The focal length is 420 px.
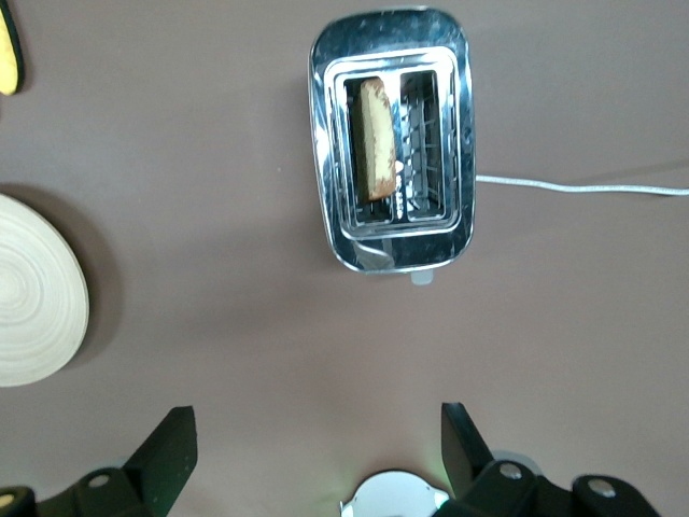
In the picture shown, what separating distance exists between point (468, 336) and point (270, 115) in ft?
1.423

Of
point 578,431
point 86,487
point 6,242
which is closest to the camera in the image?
point 86,487

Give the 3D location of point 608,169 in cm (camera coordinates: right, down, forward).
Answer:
(36.2, -12.5, 57.1)

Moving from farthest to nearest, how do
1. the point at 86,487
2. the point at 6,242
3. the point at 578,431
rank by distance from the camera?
the point at 578,431, the point at 6,242, the point at 86,487

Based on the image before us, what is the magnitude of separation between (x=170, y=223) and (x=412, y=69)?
408 mm

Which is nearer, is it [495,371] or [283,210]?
[283,210]

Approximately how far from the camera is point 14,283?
608mm

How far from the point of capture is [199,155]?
0.580 meters

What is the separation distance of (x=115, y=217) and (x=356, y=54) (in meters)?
0.435

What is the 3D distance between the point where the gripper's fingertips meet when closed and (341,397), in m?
0.533

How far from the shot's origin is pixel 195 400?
67.9 centimetres

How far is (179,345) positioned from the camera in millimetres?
655

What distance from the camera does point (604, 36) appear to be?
20.81 inches

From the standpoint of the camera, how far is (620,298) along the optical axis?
61.8cm

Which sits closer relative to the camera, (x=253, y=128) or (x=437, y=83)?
(x=437, y=83)

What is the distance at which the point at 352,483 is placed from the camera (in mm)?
714

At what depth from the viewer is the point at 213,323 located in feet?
2.112

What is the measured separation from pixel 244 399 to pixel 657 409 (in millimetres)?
665

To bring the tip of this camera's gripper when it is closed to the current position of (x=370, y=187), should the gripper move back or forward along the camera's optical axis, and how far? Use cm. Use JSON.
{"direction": "forward", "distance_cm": 23.5}

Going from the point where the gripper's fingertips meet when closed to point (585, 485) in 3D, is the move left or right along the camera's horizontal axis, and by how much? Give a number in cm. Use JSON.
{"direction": "right", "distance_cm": 6.7}

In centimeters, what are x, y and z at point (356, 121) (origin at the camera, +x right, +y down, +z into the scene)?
(0.9, -13.3, 40.0)

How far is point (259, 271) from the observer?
0.621 m

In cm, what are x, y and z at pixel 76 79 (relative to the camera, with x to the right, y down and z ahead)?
(-36.5, -24.5, 55.7)

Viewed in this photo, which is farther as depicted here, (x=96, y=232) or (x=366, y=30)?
(x=96, y=232)

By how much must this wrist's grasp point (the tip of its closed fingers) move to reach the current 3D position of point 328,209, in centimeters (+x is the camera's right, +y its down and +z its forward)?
(-0.7, -11.0, 25.4)

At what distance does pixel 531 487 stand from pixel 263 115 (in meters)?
0.552

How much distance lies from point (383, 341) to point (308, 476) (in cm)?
28.3
